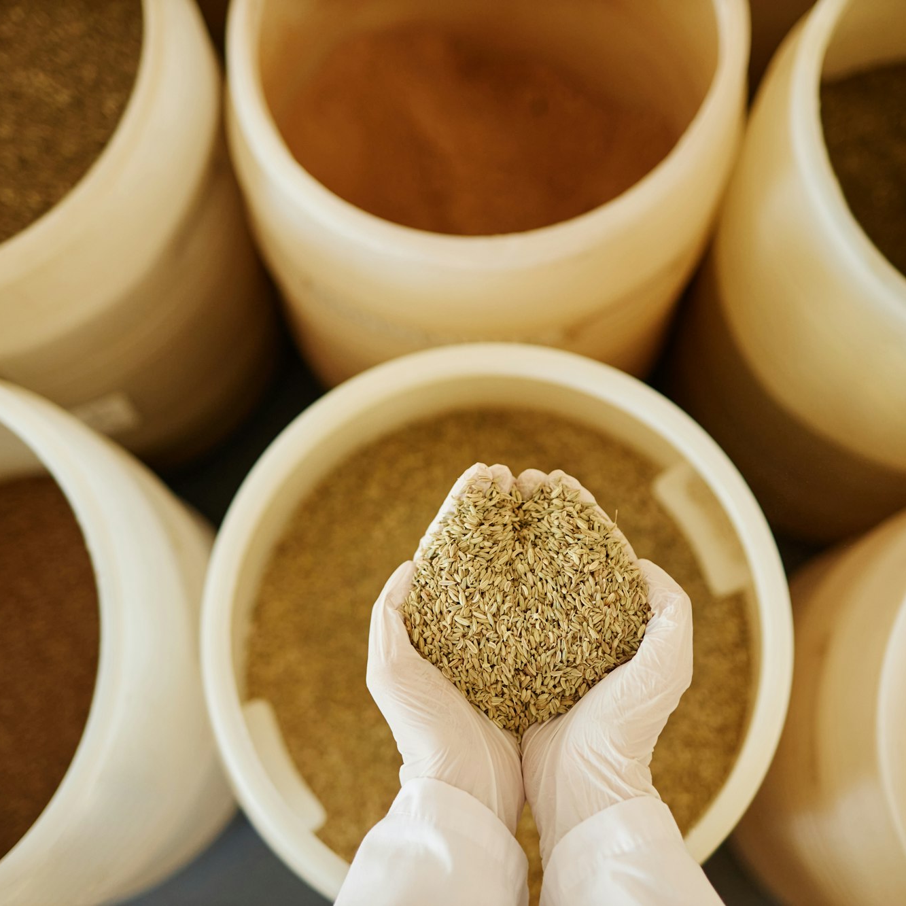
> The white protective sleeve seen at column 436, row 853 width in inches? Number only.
3.8
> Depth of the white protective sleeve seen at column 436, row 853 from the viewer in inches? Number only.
24.0
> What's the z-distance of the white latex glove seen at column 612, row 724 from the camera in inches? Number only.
25.3
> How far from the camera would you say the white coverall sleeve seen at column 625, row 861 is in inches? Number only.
24.0
